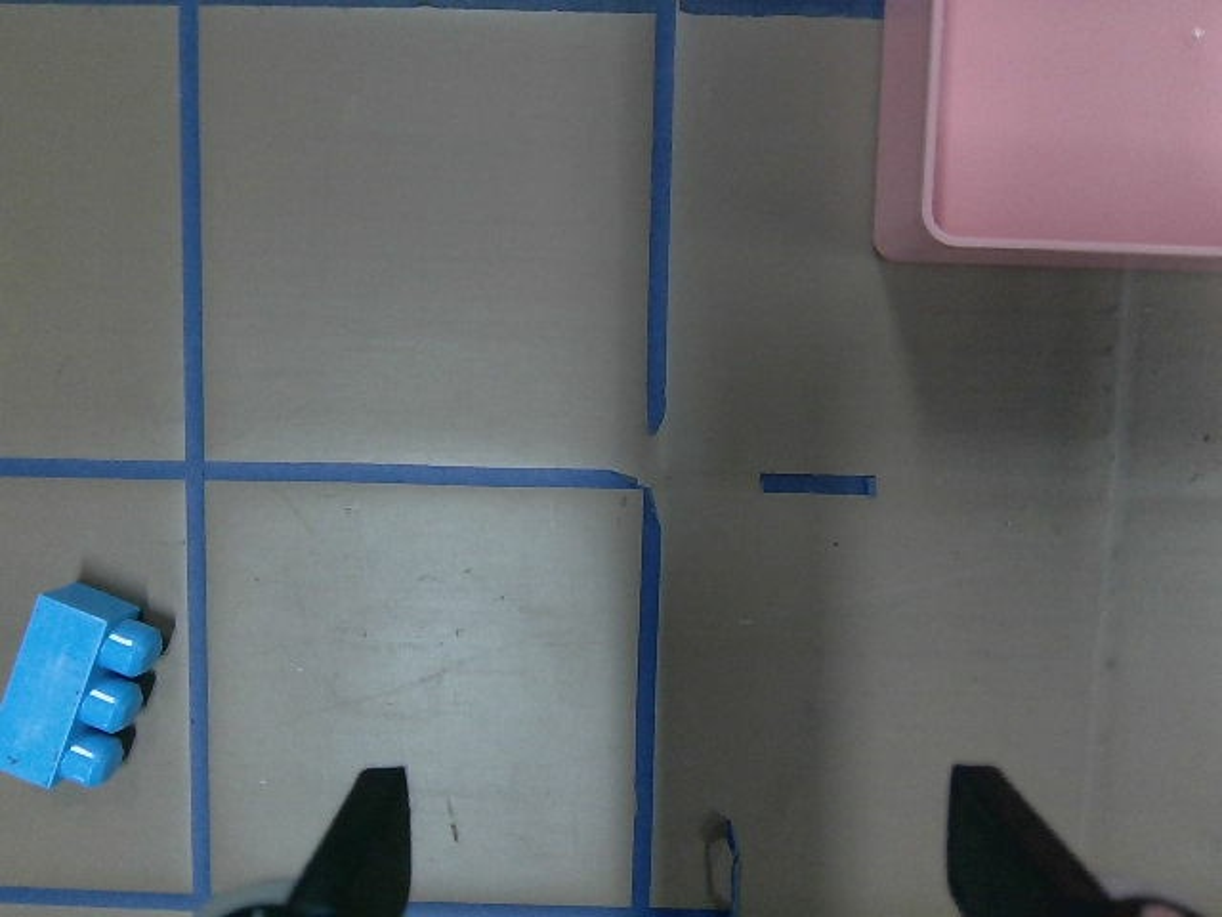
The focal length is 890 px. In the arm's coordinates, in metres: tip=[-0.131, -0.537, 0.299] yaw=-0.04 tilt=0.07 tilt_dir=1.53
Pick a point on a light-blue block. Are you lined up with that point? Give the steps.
Light-blue block: at (81, 686)
Spot straight below the gripper: (644, 547)
Gap right in the picture ≈ -0.285 m
Gap up in the picture ≈ -0.061 m
Picture right, in the arm's axes = (cos(yaw), sin(yaw)) = (cos(-0.04), sin(-0.04)) = (0.999, -0.040)
Picture up, in the arm's axes = (-sin(yaw), cos(yaw)) = (0.040, 0.999)
Move = gap right * picture right + gap up * picture up = -0.285 * (0.999, -0.040) + (-0.061) * (0.040, 0.999) = (-0.287, -0.050) m
Goal = tip + move = (-0.131, -0.537) + (-0.287, -0.050) = (-0.418, -0.587) m
Distance to move = sqrt((-0.287)^2 + (-0.050)^2) = 0.291 m
Lined up (within 0.02 m)? 0.291 >= 0.02, so no
